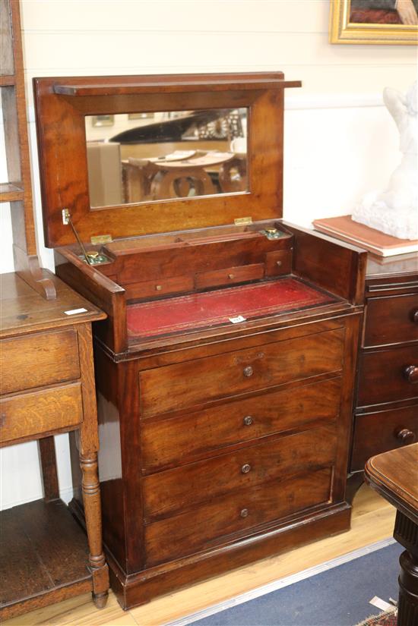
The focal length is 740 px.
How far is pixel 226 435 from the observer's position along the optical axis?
222cm

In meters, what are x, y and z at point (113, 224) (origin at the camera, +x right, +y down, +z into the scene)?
(-0.31, -0.29, 2.37)

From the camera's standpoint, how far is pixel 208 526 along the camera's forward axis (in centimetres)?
230

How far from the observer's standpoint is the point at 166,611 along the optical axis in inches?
88.0

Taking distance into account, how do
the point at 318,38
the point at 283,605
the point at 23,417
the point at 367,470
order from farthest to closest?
the point at 318,38 → the point at 283,605 → the point at 23,417 → the point at 367,470

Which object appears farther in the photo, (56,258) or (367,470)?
(56,258)

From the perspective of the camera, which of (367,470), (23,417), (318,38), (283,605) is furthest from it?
(318,38)

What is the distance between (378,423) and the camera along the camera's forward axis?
2621 millimetres

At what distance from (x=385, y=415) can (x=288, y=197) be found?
2.97ft

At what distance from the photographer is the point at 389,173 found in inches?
121

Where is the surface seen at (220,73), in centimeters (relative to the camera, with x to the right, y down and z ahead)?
(4, -82, 253)

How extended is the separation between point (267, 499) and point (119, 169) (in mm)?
1167

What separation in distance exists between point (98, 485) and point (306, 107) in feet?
5.19

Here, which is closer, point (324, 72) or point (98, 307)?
point (98, 307)

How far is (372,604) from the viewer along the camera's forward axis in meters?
2.29

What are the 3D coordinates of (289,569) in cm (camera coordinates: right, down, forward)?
(27, 85, 242)

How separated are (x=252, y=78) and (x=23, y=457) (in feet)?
5.03

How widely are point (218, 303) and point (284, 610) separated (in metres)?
0.97

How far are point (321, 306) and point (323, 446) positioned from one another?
1.62 feet

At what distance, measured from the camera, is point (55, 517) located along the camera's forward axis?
8.18ft

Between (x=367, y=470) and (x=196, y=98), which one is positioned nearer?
(x=367, y=470)

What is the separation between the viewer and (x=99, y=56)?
2338mm

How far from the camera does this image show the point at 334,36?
272 centimetres
